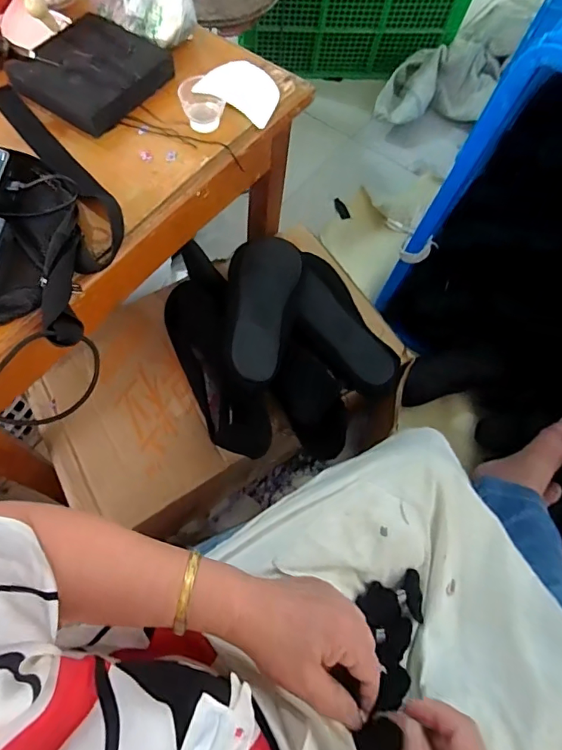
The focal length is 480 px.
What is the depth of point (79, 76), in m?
0.579
